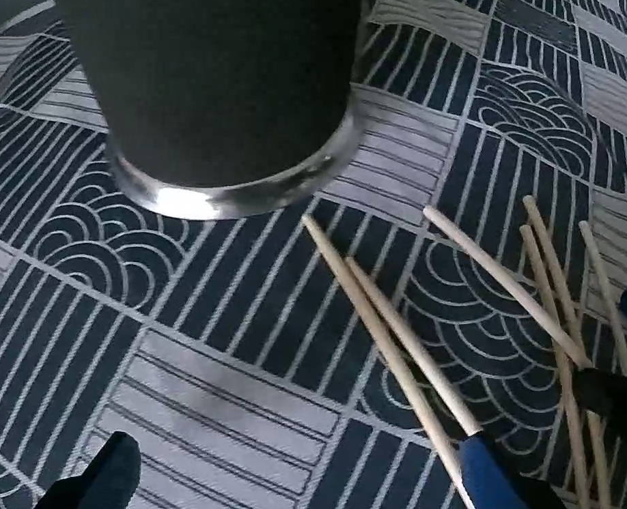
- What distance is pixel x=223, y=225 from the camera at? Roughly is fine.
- The depth of pixel x=223, y=225 is 16 centimetres.
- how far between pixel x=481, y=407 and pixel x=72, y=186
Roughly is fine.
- The distance of pixel x=481, y=407 from pixel x=72, y=186 is about 19 centimetres.
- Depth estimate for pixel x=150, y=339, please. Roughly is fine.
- In camera coordinates, pixel x=150, y=339 has a depth of 14 centimetres.
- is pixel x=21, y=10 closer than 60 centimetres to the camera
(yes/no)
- Yes
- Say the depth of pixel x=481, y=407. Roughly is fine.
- Measured from the camera, pixel x=481, y=407 is 13 centimetres away.
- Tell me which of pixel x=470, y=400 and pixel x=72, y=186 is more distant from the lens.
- Of pixel x=470, y=400 and pixel x=72, y=186, the camera is farther from pixel x=72, y=186.
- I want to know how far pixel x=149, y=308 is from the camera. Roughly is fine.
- Pixel x=149, y=308 lies at roughly 14 centimetres from the camera.
